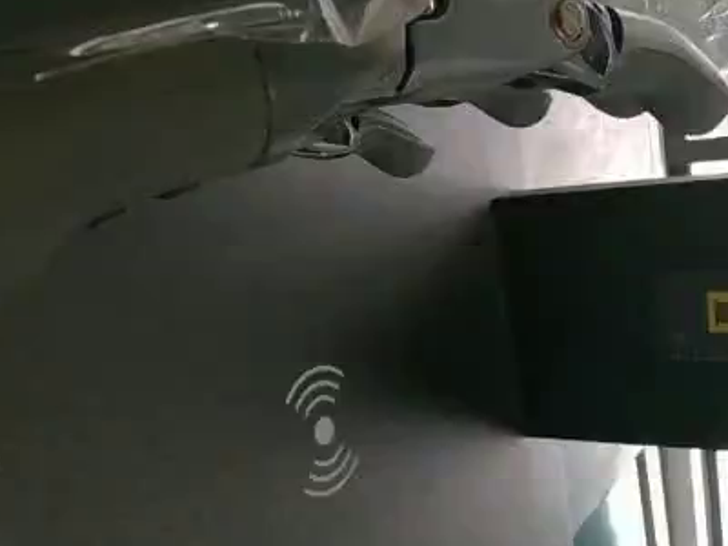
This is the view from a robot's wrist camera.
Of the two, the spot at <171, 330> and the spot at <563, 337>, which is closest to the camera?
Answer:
spot at <171, 330>
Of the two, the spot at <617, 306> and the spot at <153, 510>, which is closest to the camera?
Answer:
spot at <153, 510>
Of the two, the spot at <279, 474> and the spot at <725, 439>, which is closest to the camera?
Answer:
spot at <279, 474>
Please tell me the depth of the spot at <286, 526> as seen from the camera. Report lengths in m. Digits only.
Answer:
0.322
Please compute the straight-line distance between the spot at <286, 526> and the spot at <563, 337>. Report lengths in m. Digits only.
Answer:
0.198
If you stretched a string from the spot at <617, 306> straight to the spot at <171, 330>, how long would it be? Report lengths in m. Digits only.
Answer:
0.243
